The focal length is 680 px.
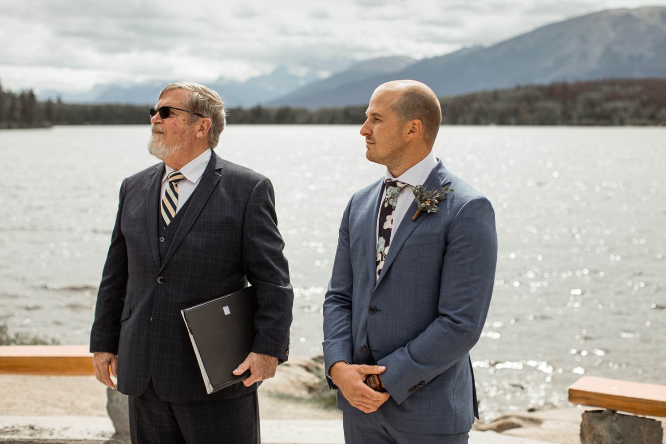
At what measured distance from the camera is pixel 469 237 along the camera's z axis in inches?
105

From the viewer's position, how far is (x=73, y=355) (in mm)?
4551

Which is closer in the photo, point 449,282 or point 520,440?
point 449,282

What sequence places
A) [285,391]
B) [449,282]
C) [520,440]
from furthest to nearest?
[285,391]
[520,440]
[449,282]

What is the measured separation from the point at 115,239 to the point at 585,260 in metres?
22.8

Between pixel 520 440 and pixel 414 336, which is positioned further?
pixel 520 440

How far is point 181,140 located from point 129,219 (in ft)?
1.50

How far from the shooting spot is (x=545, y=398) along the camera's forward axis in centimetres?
1066

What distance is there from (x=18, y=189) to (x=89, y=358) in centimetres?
4650

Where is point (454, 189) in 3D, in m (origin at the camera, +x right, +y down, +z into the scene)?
(0.50, -0.13, 2.81)

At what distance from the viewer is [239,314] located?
3.17 m

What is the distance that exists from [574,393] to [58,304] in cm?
1476

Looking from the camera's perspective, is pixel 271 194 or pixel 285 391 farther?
pixel 285 391

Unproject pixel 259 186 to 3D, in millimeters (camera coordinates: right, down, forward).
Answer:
(-353, -169, 3271)

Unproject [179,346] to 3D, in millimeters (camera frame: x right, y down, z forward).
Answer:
(-713, 581, 3170)

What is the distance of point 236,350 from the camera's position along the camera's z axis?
3.15 meters

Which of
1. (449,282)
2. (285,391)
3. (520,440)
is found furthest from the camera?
(285,391)

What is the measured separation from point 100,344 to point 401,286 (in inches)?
61.8

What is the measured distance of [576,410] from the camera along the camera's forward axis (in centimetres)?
794

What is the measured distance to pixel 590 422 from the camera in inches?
171

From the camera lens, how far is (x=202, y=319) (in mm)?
3035

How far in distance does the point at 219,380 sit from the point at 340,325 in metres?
0.61

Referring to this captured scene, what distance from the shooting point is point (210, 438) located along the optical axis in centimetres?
315
